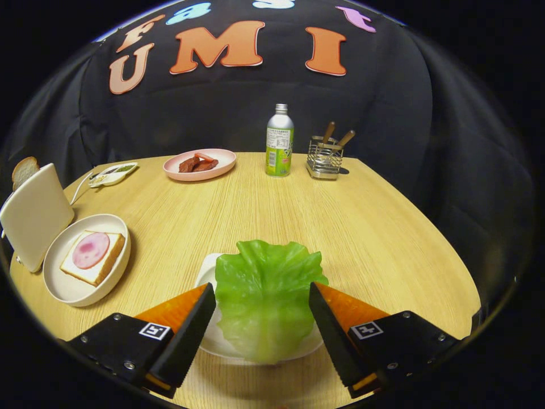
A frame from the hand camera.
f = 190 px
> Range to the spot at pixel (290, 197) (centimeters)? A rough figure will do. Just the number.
38
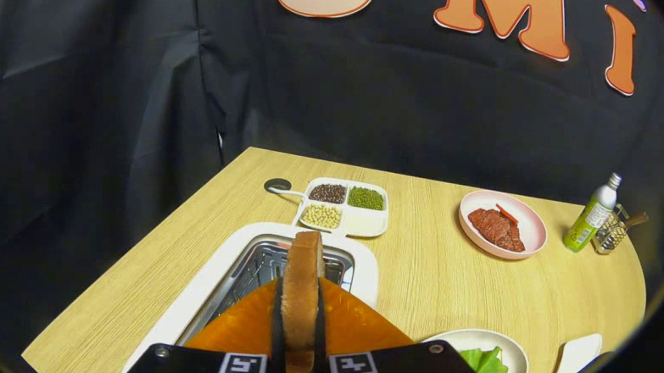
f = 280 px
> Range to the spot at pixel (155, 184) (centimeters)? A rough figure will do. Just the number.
74
